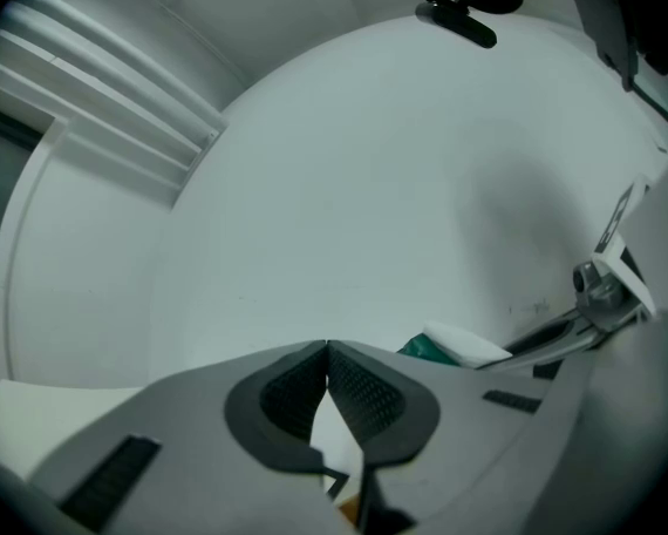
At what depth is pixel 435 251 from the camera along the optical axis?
0.763 ft

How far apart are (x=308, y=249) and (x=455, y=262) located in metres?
0.239

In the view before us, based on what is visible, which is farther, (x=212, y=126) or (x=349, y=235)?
(x=212, y=126)

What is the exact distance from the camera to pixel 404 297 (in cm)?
23.9

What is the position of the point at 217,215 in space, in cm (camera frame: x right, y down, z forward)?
(-39.2, -17.2, 51.0)

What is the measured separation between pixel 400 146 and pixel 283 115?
18.92 inches

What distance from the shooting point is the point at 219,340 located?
38.6 centimetres

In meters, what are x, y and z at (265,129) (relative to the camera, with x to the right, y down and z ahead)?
(-0.248, -0.502, 0.509)

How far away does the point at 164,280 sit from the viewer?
65.4cm

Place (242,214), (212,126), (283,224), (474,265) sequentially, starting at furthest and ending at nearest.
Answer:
(212,126) > (242,214) > (283,224) > (474,265)

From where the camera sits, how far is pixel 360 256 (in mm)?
278

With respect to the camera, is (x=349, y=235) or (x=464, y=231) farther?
(x=349, y=235)

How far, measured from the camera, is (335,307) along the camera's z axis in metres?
0.279

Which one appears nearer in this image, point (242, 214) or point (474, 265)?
point (474, 265)

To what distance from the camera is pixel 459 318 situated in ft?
0.668

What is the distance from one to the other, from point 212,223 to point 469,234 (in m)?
0.682

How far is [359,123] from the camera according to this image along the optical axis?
0.333 meters

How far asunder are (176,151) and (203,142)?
236 millimetres

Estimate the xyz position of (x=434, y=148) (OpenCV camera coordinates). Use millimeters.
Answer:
(182, -209, 254)

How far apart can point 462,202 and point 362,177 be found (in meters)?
0.176

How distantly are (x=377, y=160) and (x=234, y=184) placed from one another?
46.9 cm

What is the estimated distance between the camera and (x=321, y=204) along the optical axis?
330 mm

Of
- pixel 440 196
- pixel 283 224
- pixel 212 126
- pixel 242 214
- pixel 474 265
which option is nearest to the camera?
pixel 474 265
